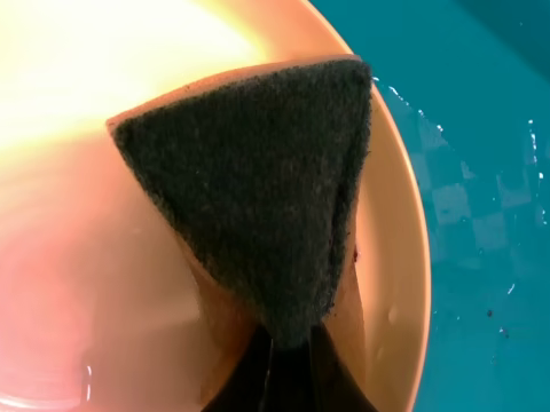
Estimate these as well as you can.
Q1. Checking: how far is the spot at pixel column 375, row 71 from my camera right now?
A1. 11.7 cm

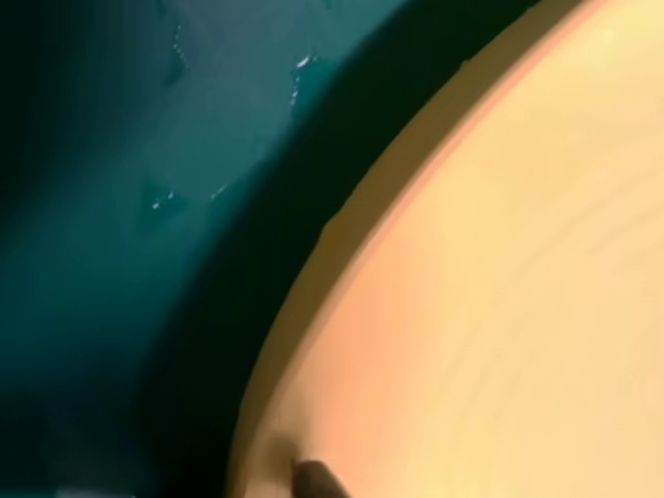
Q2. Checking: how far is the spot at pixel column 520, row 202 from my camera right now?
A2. 9.5 cm

